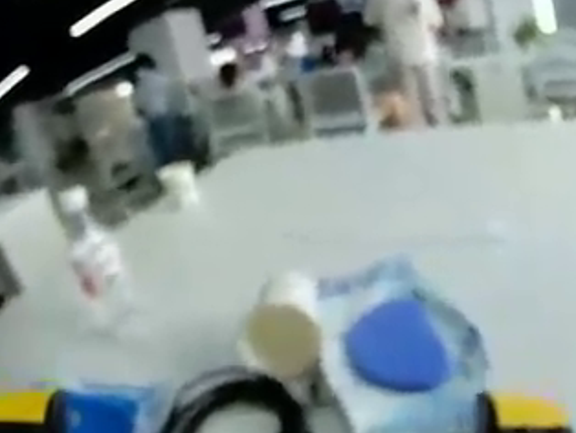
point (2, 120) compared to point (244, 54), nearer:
point (244, 54)
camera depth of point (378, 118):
2.32 m
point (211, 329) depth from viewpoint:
0.39 m
